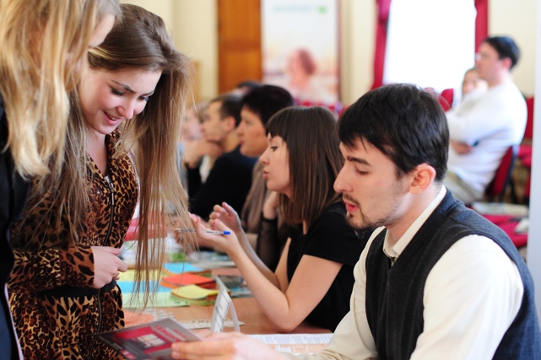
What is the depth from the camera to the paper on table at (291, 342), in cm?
201.4
